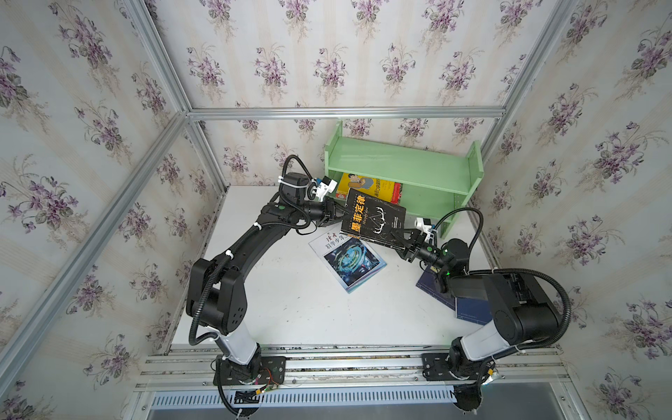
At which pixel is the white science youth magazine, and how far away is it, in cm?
(354, 263), 96.9 cm
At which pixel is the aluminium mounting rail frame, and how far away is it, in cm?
(542, 369), 75.5 cm
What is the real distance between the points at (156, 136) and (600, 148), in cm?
128.8
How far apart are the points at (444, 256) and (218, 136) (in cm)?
101.8
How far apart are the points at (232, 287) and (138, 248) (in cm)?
50.3
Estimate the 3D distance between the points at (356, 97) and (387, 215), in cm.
49.1
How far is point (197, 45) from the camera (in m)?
0.854
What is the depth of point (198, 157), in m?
1.073
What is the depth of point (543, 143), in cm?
84.5
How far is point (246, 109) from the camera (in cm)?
102.5
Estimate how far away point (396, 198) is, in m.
0.988
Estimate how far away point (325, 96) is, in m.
0.990
